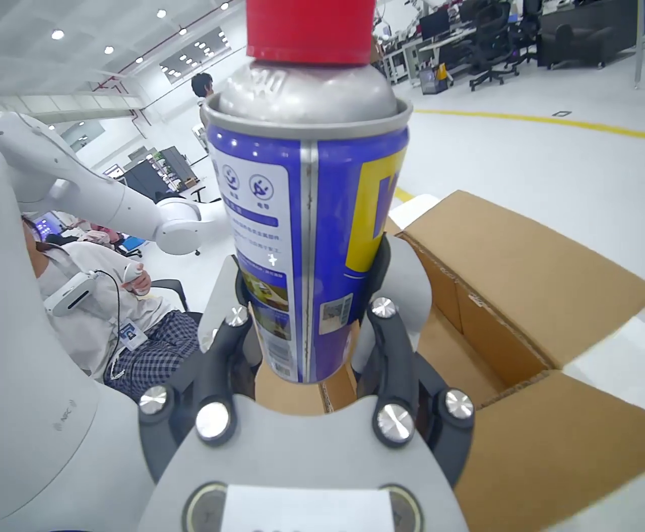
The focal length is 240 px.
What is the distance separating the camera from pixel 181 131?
5.433 m

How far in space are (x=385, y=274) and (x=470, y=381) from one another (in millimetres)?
393

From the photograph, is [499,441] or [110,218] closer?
[499,441]

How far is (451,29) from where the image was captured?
10.721ft

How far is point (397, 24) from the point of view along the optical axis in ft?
14.345

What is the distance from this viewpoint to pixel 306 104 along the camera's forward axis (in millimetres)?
59

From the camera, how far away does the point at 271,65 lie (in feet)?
0.204

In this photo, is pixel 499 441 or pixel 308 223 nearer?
pixel 308 223

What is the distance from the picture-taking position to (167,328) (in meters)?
0.895

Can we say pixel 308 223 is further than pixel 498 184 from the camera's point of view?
No

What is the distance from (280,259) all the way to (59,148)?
0.500 meters

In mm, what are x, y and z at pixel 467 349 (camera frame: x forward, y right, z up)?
(393, 266, -153)

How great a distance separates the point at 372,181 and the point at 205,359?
2.91 inches

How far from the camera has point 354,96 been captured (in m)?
0.061

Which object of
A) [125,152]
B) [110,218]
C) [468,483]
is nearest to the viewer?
[468,483]

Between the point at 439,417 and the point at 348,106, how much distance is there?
89mm

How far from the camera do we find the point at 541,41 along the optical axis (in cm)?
245.9

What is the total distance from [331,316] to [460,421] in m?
0.055

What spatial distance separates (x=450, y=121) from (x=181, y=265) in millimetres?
3624

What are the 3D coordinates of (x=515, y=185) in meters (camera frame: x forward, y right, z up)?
(1.526, 1.392, 0.502)

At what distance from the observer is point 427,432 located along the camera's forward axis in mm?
66

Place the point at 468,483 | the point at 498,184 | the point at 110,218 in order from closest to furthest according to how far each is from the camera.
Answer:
1. the point at 468,483
2. the point at 110,218
3. the point at 498,184

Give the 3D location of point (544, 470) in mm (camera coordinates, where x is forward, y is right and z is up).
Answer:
(160, 183, -163)
